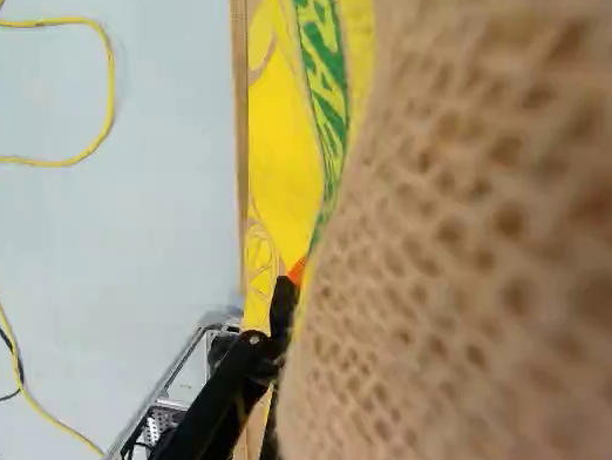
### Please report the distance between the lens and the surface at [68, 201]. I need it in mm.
About 789mm.

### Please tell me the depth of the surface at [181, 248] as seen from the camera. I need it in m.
I'd estimate 0.793m.

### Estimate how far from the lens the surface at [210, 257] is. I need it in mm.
Looks like 791mm.

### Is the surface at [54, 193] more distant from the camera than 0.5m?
Yes

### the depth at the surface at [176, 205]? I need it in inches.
I'd say 29.5in.

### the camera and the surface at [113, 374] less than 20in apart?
No

